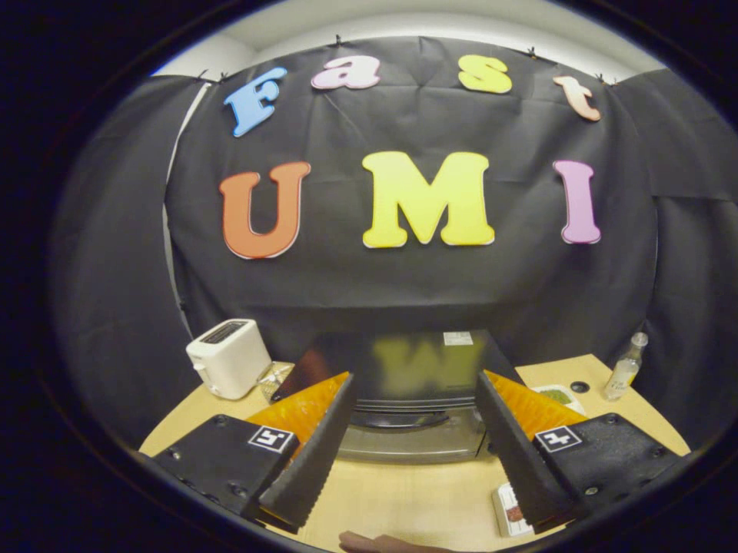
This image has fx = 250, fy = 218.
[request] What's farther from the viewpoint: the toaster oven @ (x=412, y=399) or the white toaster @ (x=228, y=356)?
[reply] The white toaster.
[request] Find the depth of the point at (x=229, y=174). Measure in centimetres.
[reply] 64.8 cm.
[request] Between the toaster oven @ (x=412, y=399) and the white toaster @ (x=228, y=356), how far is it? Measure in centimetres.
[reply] 44.7 cm.
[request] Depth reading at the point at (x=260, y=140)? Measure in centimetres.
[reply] 62.1 cm.
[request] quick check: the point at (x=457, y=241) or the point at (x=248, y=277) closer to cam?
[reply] The point at (x=457, y=241).
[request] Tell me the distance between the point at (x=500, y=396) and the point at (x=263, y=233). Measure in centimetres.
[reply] 71.1 cm.
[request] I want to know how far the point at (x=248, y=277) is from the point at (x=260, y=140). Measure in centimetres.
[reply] 49.9 cm.
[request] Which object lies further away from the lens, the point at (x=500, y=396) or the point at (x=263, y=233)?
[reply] The point at (x=263, y=233).
